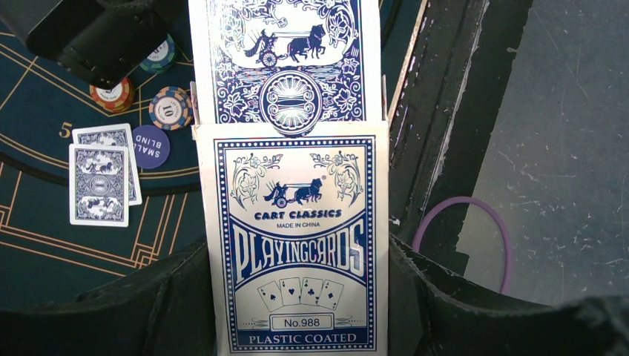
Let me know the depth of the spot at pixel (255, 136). 10.6 centimetres
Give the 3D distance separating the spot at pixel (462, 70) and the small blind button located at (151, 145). 35.2 centimetres
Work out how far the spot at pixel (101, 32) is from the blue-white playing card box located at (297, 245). 14.9 centimetres
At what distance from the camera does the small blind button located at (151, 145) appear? 34.1 centimetres
